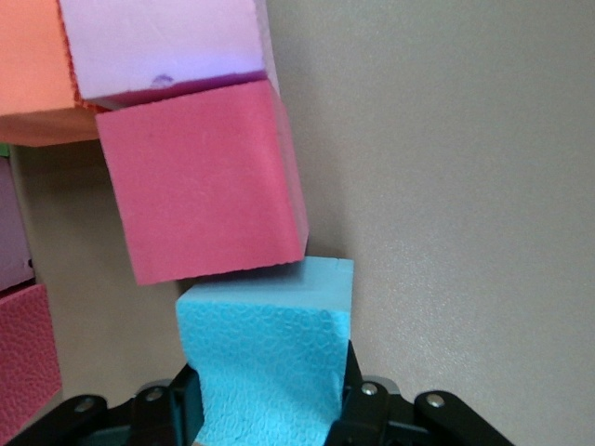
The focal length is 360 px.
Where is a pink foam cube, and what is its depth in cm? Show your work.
Pixel: (30, 371)
Edge pixels: (30, 286), (30, 417)
Size in the image = 417 - 286 = 131 px
Physical size ≈ 6.2 cm
Distance = focal length * physical size / size in the image = 360 * 6.2 / 131 = 17.0 cm
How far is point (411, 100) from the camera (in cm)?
17.0
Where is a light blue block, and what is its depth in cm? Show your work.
Pixel: (265, 334)
Edge pixels: (184, 351), (346, 351)
Size in the image = 346 - 184 = 162 px
Physical size ≈ 5.6 cm
Distance = focal length * physical size / size in the image = 360 * 5.6 / 162 = 12.4 cm
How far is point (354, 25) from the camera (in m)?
0.17
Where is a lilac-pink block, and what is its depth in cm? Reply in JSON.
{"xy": [15, 268], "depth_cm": 17.5}
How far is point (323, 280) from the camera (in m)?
0.14
